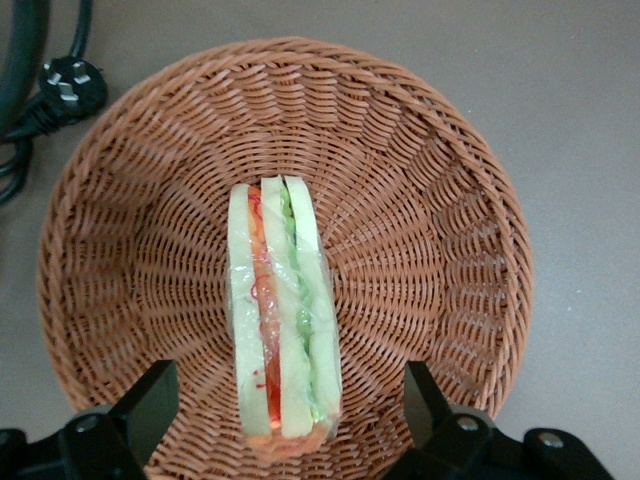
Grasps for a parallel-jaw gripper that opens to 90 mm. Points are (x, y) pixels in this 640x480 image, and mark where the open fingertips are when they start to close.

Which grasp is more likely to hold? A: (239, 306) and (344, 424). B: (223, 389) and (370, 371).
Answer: B

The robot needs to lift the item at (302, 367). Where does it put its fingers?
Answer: [[211, 390], [366, 319]]

